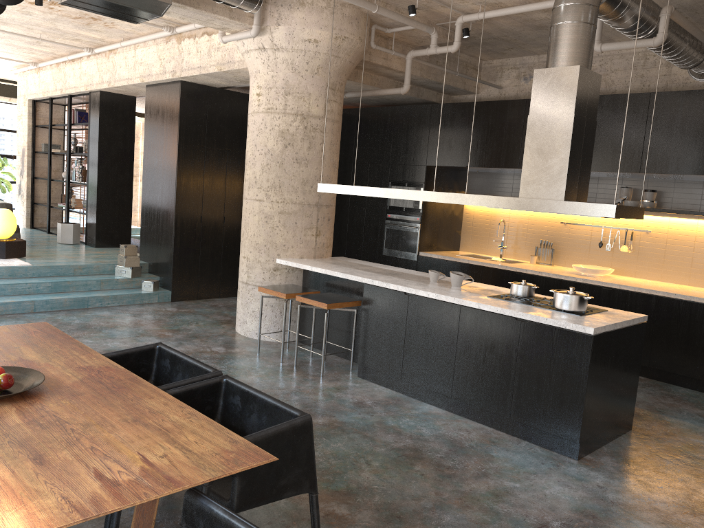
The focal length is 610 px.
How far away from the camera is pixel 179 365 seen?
3.49 metres

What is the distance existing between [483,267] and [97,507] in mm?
6653

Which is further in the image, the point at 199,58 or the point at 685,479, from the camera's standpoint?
the point at 199,58

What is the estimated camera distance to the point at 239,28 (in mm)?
6353

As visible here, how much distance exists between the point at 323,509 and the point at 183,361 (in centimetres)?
113

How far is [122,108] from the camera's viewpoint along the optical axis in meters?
10.2

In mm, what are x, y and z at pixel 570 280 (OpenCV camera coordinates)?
(2556, 189, 7140)

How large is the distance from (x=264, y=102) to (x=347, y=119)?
321cm

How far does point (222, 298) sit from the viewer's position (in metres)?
9.05

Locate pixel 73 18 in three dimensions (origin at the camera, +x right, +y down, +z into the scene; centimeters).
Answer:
(-361, -318, 790)

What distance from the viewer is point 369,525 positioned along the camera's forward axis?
127 inches

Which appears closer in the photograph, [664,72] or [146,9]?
[146,9]

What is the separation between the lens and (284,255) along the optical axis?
6.70 metres

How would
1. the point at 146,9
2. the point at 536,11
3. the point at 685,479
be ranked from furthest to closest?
1. the point at 536,11
2. the point at 146,9
3. the point at 685,479

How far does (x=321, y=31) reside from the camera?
6250mm

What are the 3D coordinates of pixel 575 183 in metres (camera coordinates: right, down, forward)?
(1.71, -0.61, 4.66)

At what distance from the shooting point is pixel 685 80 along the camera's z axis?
23.4ft

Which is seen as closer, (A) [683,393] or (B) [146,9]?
(B) [146,9]

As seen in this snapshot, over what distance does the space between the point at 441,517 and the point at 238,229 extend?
21.2ft

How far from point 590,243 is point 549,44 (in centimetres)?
391

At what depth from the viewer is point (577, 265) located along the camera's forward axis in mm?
7736

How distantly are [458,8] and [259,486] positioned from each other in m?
5.73

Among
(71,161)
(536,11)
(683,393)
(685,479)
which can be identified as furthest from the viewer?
(71,161)
